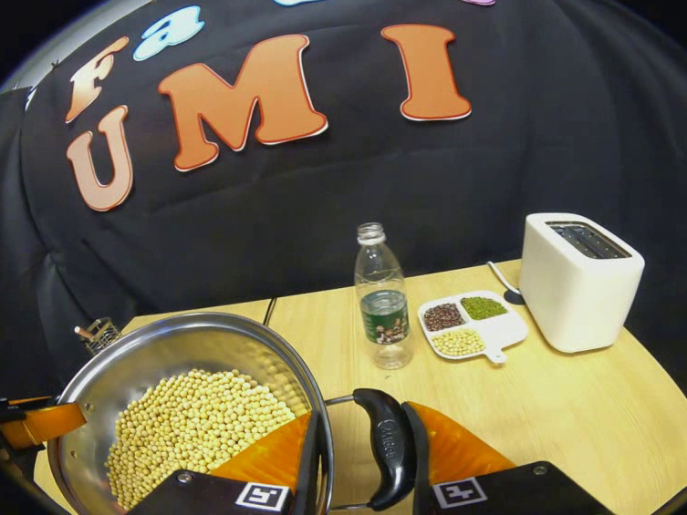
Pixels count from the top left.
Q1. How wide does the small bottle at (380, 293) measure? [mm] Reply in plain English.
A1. The estimated width of the small bottle at (380, 293) is 62 millimetres.

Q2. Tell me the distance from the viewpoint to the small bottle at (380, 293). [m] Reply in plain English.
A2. The camera is separated from the small bottle at (380, 293) by 0.360 metres.

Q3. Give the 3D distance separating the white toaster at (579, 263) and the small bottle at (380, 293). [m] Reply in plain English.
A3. The straight-line distance between the white toaster at (579, 263) and the small bottle at (380, 293) is 0.261 metres.

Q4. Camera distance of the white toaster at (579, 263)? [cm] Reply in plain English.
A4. The camera is separated from the white toaster at (579, 263) by 28.3 centimetres.

